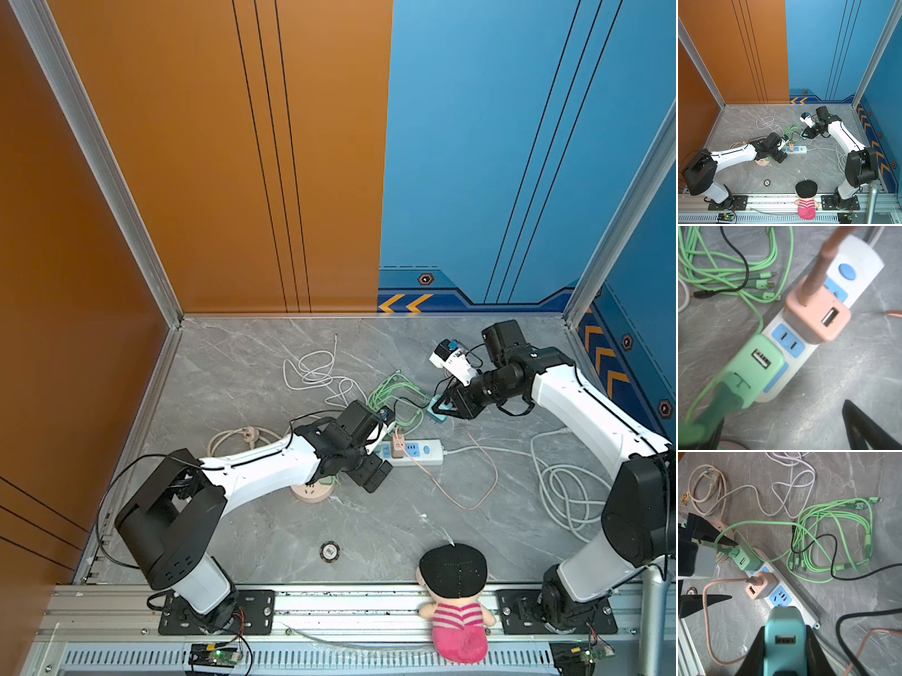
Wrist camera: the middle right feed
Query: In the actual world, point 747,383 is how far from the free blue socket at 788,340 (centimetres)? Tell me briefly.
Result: Between point 747,383 and the free blue socket at 788,340, the distance is 6.2cm.
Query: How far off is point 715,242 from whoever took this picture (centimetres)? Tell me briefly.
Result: From where the picture was taken, point 715,242 is about 15.6cm away.
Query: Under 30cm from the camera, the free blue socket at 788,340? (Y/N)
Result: Y.
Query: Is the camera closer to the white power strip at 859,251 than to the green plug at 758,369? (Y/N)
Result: N.
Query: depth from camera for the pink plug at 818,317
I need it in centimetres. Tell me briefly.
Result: The z-distance from the camera to the pink plug at 818,317 is 7.9cm.
